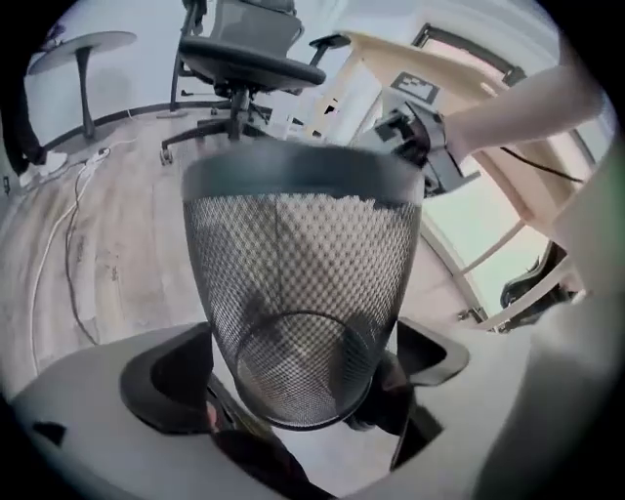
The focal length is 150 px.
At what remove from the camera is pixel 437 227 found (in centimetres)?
111.5

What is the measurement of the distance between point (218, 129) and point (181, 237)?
559 mm

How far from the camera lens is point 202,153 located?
55.1 centimetres

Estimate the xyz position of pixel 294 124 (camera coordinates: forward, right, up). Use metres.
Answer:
(1.262, -0.165, 1.327)

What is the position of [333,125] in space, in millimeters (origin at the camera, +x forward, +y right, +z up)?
(1184, 229, 1236)

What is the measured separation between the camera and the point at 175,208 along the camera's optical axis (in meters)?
0.35

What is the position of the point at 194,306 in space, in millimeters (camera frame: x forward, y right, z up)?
(254, -244, -118)

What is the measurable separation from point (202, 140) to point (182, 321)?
96.1 centimetres

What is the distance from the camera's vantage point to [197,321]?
240 millimetres

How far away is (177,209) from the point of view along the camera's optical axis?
1.152ft

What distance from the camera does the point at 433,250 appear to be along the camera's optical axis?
0.93 metres

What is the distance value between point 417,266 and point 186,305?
3.223ft

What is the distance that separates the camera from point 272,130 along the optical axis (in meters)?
1.11

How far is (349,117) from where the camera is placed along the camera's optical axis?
1.12 metres

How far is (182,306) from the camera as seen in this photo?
24.1cm
